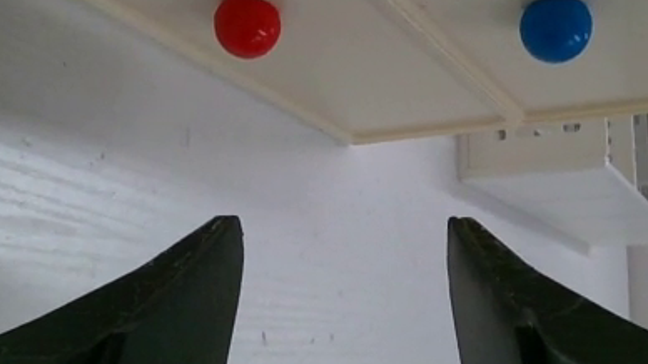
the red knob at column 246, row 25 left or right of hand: Left
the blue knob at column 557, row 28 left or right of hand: Right
